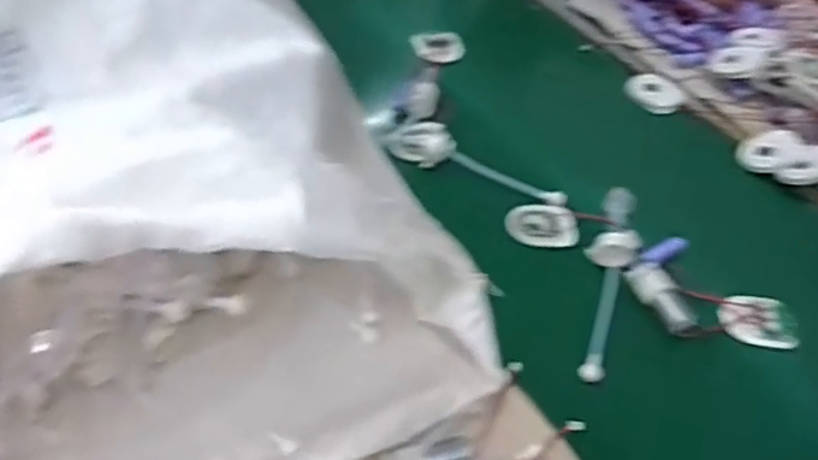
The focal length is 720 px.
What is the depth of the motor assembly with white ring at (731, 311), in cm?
59.9
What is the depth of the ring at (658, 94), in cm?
80.9
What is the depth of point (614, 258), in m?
0.58
